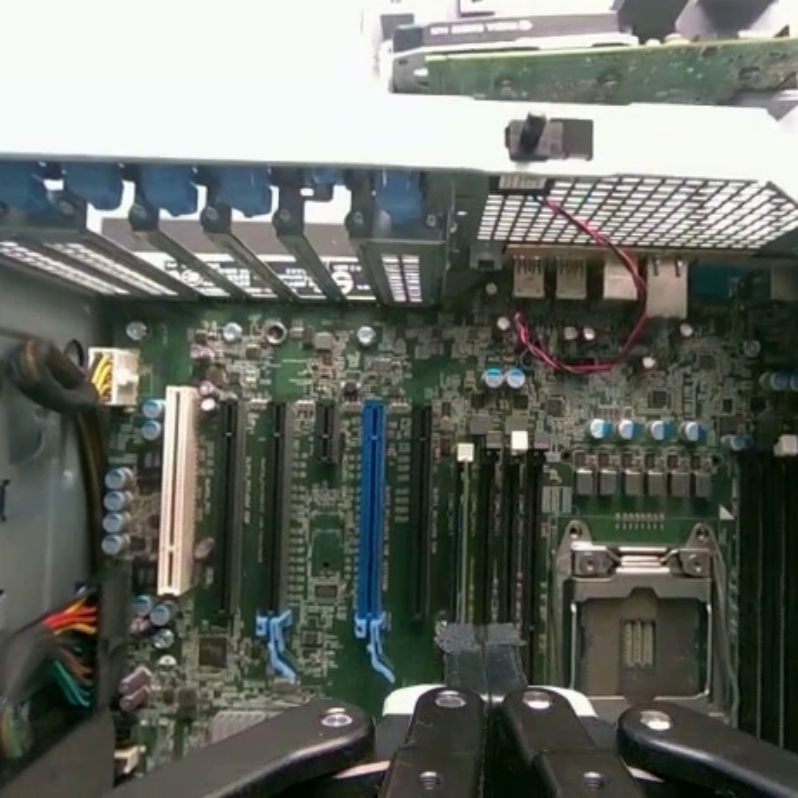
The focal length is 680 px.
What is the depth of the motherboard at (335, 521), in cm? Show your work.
Real size: about 27.1 cm
Opposite edges: (107, 537), (735, 495)
Size in pixels = sqrt((735 - 107)^2 + (537 - 495)^2) = 629 px
Depth = focal length * real size / size in pixels = 680 * 27.1 / 629 = 29.3 cm
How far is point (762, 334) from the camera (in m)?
0.304
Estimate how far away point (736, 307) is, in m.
0.304
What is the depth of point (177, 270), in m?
0.250
